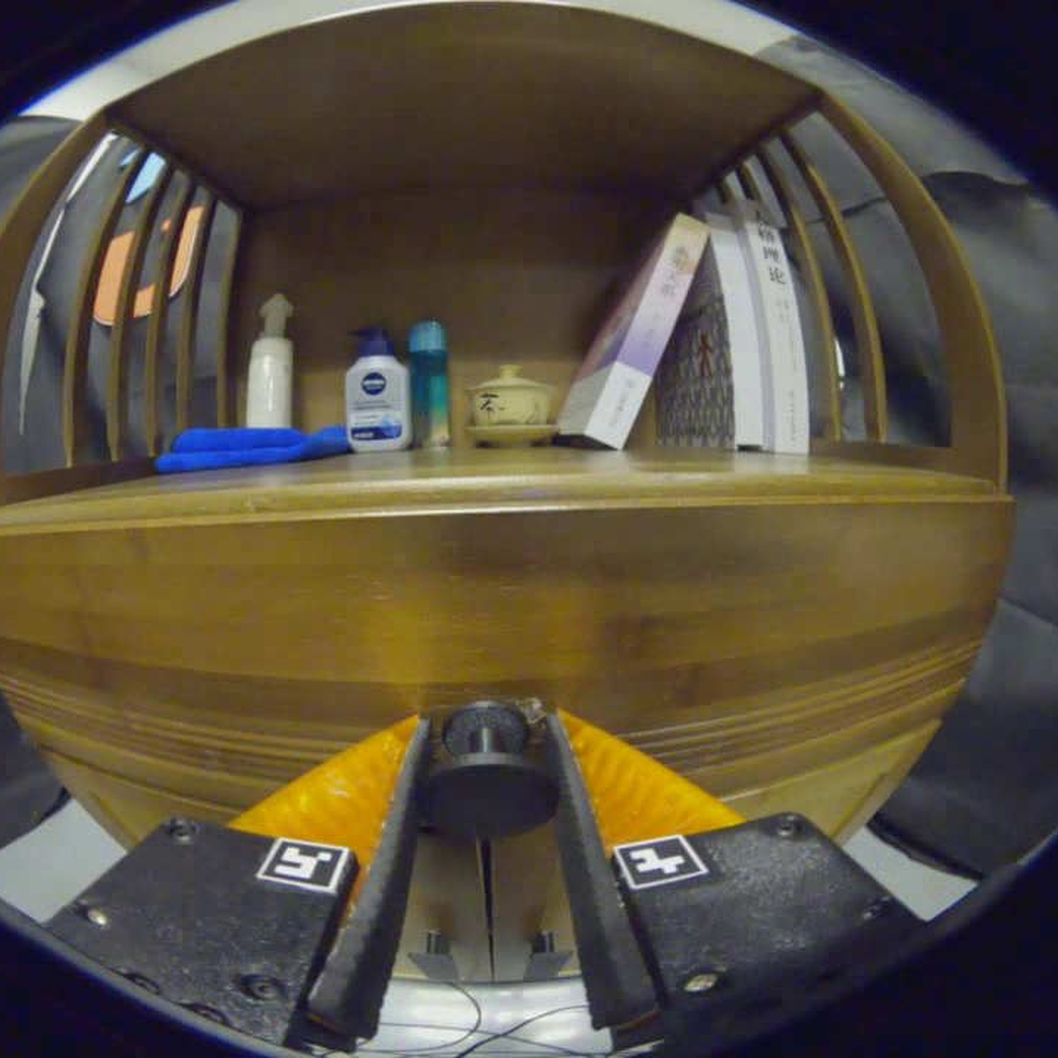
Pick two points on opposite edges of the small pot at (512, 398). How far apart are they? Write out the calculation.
Actual size ≈ 6.7 cm
Opposite edges: (470, 395), (548, 395)
Size in the image = 548 − 470 = 78 px
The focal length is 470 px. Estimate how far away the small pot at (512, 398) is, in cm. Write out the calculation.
Distance = focal length × actual size / size in the image = 470 × 6.7 / 78 = 40.4 cm
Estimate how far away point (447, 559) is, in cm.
12.9
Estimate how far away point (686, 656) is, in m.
0.138
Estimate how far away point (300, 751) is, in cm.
14.5
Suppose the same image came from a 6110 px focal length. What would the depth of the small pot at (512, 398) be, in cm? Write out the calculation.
Distance = focal length × actual size / size in the image = 6110 × 6.7 / 78 = 524.8 cm
